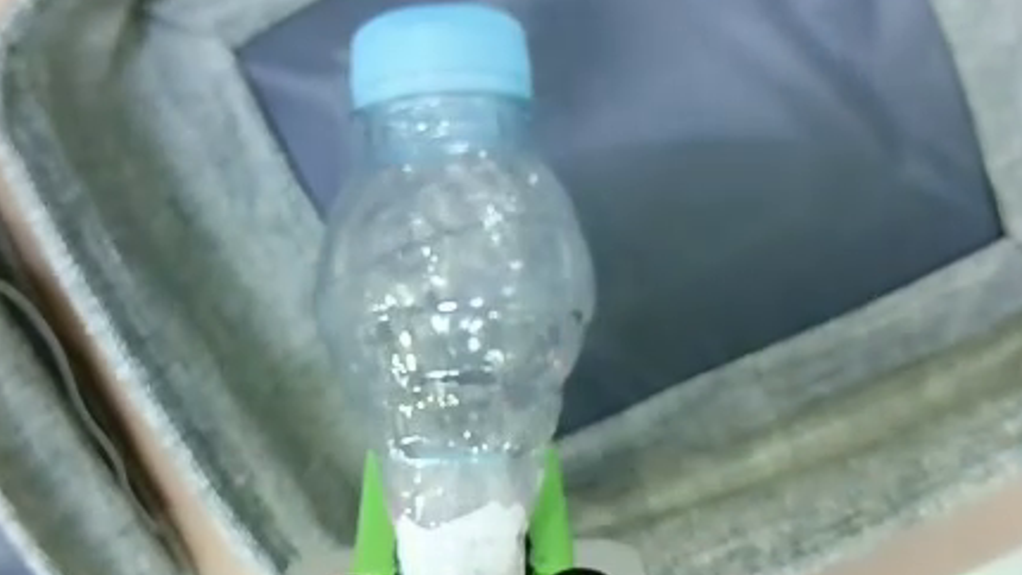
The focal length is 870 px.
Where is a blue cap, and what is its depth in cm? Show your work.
Pixel: (417, 51)
Edge pixels: (352, 59), (526, 49)
Span in the image = √((526 - 352)² + (59 - 49)²) = 174 px
True span ≈ 2.7 cm
Distance = focal length × true span / span in the image = 870 × 2.7 / 174 = 13.5 cm
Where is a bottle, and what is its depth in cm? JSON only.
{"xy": [455, 295], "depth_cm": 11.4}
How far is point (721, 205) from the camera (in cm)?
25.4
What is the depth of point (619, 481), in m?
0.28
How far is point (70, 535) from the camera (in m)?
0.27
